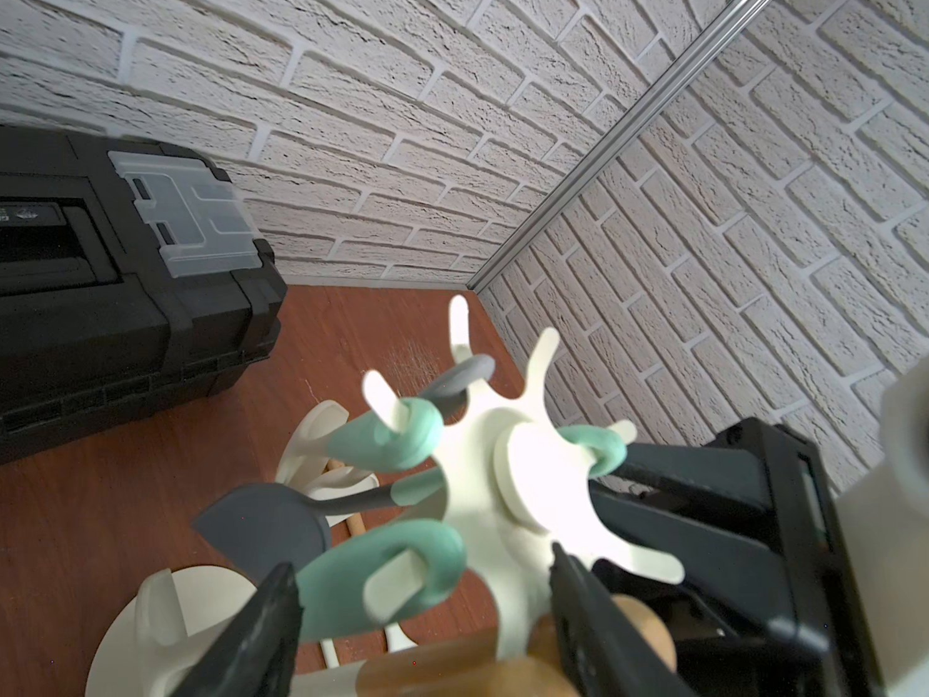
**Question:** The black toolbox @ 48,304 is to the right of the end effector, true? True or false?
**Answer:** False.

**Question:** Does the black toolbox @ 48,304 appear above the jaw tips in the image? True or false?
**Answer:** True.

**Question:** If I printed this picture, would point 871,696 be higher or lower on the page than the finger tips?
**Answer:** Lower.

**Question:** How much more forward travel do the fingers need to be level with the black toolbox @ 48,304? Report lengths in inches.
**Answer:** 8 in.

